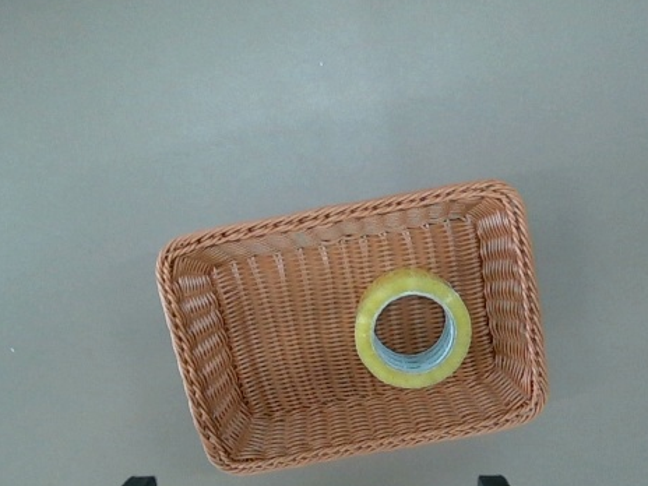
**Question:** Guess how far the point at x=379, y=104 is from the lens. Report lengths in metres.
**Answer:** That's 0.533 metres.

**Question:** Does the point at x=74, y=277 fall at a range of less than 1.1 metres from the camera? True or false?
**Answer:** true

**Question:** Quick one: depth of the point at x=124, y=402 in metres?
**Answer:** Its depth is about 0.570 metres.

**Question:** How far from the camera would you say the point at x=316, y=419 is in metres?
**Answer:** Looks like 0.547 metres.

